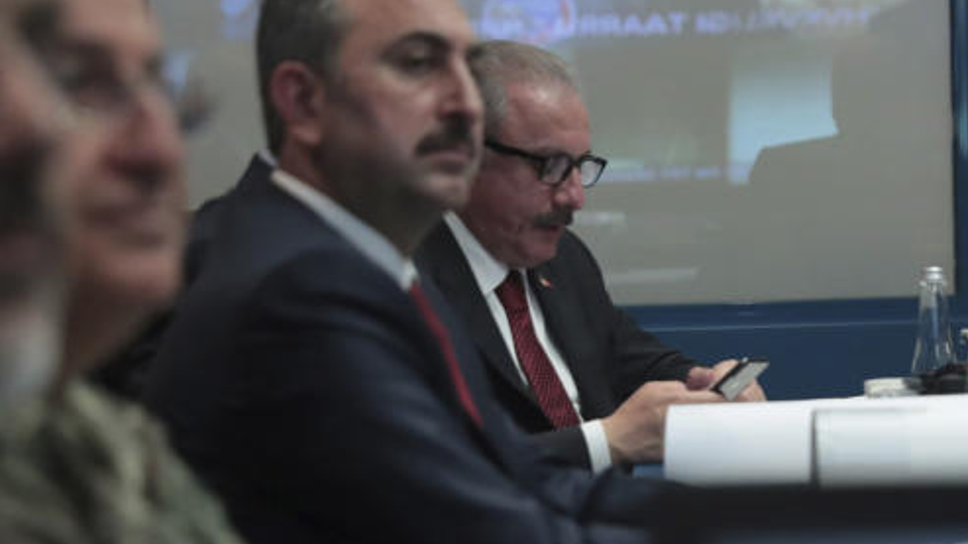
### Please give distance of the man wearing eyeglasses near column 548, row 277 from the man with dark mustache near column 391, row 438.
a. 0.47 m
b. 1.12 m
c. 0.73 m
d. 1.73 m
b

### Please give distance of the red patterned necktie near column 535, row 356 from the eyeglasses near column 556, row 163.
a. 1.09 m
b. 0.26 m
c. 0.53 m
b

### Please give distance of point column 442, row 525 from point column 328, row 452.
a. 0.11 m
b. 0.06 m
a

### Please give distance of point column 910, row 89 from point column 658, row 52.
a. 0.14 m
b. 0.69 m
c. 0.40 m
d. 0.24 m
c

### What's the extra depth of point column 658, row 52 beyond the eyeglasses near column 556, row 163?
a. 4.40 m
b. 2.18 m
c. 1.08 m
c

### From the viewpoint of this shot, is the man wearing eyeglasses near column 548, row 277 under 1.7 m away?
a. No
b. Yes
a

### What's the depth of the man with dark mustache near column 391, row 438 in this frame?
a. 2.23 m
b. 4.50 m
a

